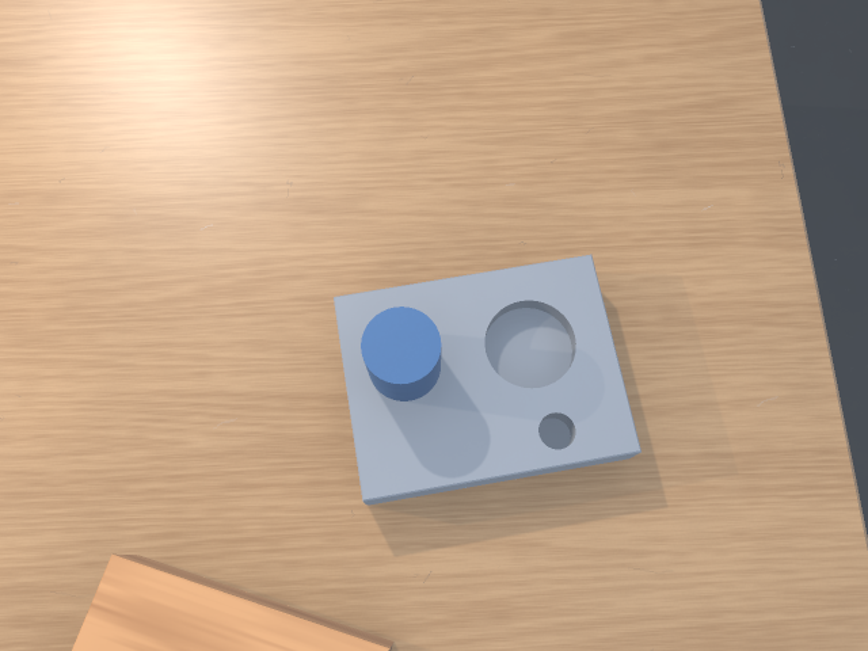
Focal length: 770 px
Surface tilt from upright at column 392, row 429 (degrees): 90 degrees
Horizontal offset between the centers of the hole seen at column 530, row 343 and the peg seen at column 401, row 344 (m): 0.044 meters
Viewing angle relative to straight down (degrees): 17 degrees
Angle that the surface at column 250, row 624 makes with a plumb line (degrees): 90 degrees
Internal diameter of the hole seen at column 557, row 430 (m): 0.012 meters
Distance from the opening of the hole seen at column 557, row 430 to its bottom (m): 0.010 meters
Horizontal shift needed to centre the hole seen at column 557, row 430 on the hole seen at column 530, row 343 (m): 0.031 meters
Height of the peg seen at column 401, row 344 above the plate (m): 0.026 meters
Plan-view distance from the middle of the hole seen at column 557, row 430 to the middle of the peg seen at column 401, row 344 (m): 0.056 meters
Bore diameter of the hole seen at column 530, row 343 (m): 0.032 meters
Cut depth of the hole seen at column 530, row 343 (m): 0.008 meters
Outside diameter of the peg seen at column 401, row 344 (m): 0.025 meters
